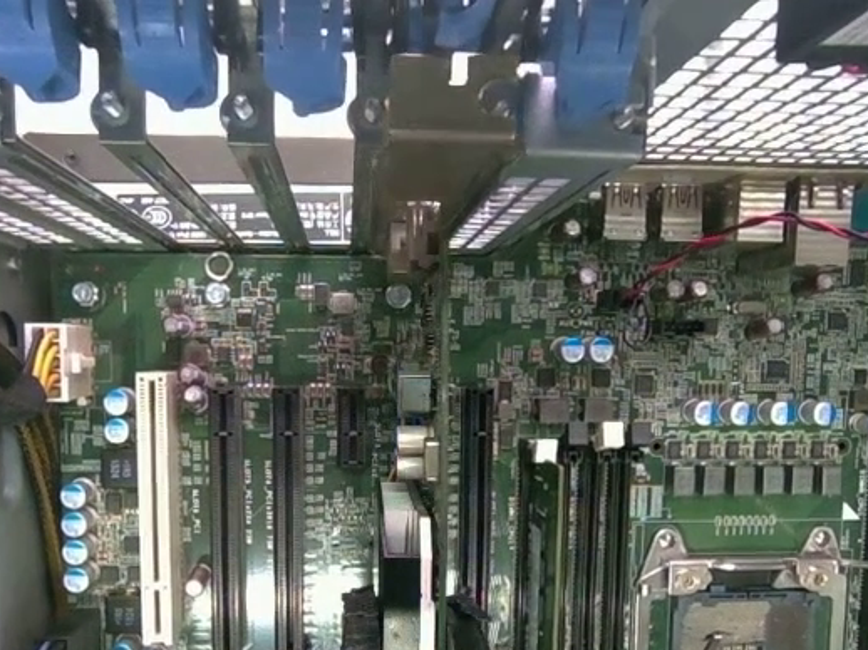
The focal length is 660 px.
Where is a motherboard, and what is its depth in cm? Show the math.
Pixel: (642, 486)
Edge pixels: (65, 478), (867, 501)
Size in the image = sqrt((867 - 65)**2 + (501 - 478)**2) = 802 px
Physical size ~ 27.2 cm
Distance = focal length * physical size / size in the image = 660 * 27.2 / 802 = 22.4 cm
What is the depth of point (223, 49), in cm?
9.6
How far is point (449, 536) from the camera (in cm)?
21.9
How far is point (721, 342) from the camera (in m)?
0.220
